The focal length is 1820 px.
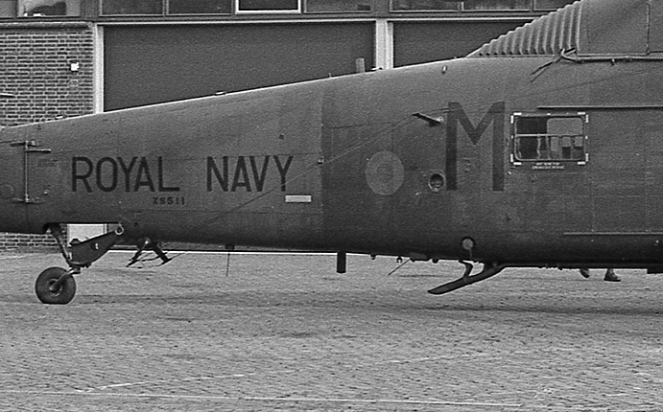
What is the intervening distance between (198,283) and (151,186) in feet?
19.2

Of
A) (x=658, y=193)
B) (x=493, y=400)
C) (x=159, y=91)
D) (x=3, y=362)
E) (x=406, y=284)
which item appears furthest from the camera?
(x=159, y=91)

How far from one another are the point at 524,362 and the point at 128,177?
669cm

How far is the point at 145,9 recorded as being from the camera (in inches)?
1352

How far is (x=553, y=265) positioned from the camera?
732 inches

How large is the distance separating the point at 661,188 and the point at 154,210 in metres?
5.41

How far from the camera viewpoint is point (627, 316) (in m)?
18.6

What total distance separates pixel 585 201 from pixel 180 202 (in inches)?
172

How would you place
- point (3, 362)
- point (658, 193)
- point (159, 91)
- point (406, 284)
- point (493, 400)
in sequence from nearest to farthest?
point (493, 400) → point (3, 362) → point (658, 193) → point (406, 284) → point (159, 91)

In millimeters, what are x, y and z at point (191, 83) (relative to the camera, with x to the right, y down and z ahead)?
(-2600, -2280, 34205)

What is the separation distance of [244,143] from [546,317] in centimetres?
366

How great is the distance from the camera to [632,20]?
1784cm

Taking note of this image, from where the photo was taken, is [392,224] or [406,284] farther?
[406,284]

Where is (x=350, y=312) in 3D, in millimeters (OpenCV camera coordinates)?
(203, 1118, 19147)

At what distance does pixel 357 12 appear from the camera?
110 ft

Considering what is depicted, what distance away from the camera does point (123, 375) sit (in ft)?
44.9

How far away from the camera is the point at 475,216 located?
18.4 metres

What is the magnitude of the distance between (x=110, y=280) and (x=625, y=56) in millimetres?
9979

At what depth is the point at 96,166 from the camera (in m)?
19.6

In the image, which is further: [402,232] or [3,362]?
[402,232]

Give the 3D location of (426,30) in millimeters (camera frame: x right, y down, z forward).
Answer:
(1742, -3239, 33452)

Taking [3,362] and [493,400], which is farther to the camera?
[3,362]

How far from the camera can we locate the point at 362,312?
1915 centimetres
